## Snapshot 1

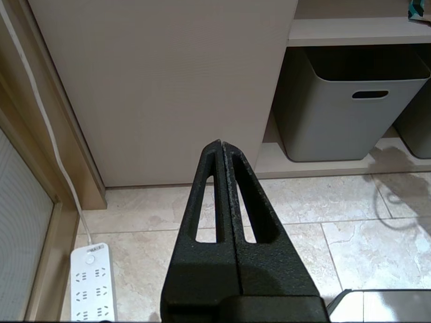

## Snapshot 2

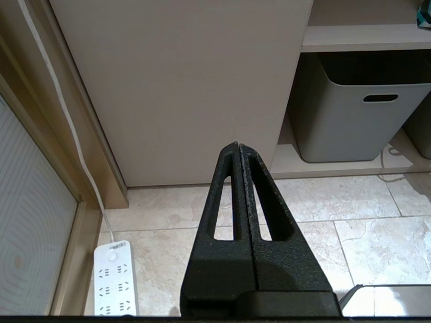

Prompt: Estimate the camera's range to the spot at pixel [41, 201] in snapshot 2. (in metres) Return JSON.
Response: {"result_m": 0.524}

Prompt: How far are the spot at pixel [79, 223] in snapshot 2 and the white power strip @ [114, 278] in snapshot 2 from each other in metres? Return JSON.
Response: {"result_m": 0.154}

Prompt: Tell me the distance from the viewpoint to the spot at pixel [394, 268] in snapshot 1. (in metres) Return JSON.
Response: {"result_m": 0.759}

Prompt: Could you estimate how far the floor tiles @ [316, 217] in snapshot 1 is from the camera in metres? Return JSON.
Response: {"result_m": 0.831}

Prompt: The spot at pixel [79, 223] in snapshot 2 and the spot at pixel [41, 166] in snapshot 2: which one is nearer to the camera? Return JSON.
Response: {"result": "spot at pixel [41, 166] in snapshot 2"}

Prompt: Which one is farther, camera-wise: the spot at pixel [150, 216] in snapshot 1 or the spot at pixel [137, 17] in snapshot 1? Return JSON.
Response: {"result": "spot at pixel [150, 216] in snapshot 1"}

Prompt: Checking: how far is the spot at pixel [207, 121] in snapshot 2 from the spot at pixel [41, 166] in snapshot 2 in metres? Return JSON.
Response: {"result_m": 0.337}

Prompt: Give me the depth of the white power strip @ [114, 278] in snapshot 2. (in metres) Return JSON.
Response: {"result_m": 0.674}

